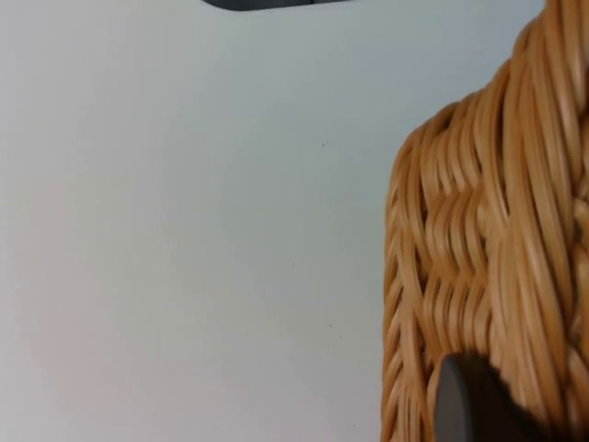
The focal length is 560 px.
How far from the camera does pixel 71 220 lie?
1.074 feet

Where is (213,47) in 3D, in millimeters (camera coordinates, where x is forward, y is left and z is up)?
(372, 55, 120)

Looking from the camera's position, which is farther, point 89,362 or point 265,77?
point 265,77

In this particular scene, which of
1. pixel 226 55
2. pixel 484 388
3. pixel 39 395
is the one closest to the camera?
pixel 484 388

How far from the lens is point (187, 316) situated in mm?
335

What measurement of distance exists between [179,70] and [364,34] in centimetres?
13.6

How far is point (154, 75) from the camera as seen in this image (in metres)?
0.357

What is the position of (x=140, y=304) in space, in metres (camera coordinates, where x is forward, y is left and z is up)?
(0.329, 0.092, -0.043)

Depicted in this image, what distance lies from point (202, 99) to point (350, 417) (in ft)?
0.725

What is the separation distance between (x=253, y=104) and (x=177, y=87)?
0.049 m

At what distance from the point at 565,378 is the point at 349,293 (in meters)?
0.279

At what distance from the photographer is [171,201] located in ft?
1.131

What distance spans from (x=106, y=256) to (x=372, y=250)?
0.548 ft

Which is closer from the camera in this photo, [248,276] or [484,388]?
[484,388]

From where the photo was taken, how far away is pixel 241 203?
356 mm

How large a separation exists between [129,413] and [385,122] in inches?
9.77

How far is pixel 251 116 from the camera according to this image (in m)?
0.369

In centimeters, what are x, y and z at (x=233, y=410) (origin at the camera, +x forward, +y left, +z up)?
(33.4, 3.8, -10.5)

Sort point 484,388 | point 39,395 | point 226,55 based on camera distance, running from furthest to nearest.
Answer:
point 226,55 → point 39,395 → point 484,388

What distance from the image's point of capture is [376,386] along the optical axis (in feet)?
1.179

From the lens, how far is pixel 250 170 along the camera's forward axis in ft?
1.187

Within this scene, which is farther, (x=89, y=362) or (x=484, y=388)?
(x=89, y=362)

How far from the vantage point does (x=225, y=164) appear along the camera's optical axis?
0.358 metres
